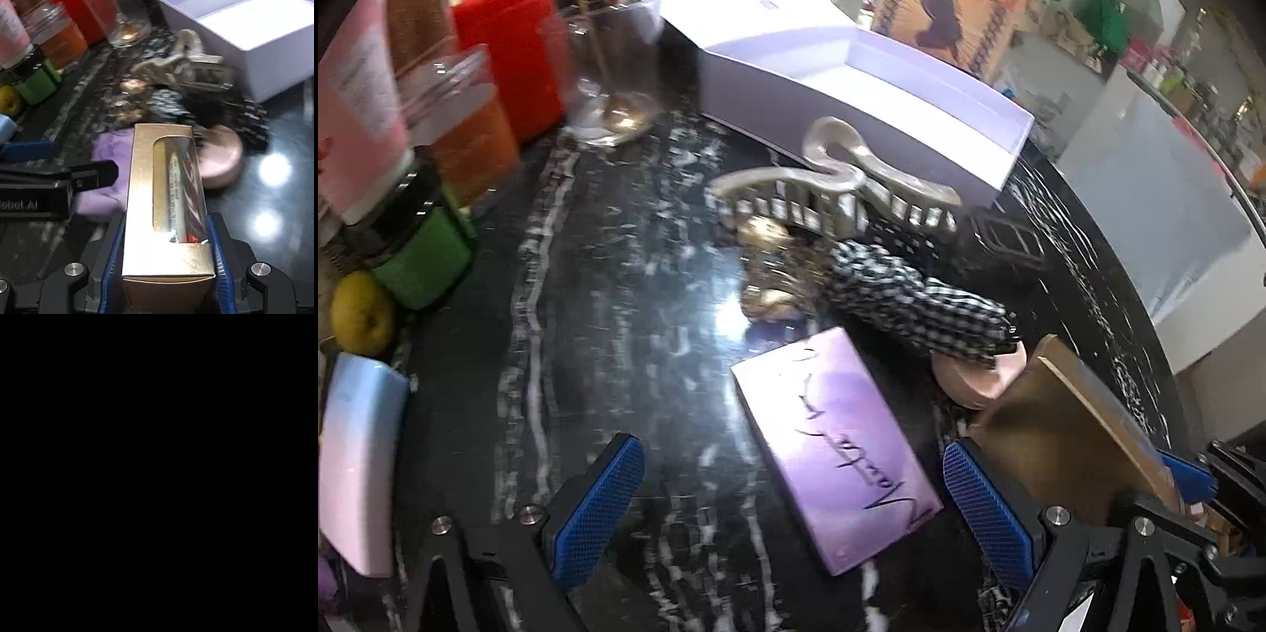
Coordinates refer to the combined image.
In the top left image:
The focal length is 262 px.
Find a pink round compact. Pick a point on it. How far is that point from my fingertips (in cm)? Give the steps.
Where the fingertips would meet: pixel (169, 221), depth ≈ 12.9 cm
Pink round compact: pixel (220, 164), depth ≈ 18.4 cm
Ahead = object depth − fingertip depth = 18.4 − 12.9 = 5.5 cm
Right of the fingertips ≈ 3.6 cm
Down from the fingertips ≈ -2.6 cm
Total distance = √(ahead² + right² + down²) = √(5.5² + 3.6² + (-2.6)²) = 7.1 cm
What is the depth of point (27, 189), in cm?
11.1
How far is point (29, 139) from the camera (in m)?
0.333
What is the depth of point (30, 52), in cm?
34.0
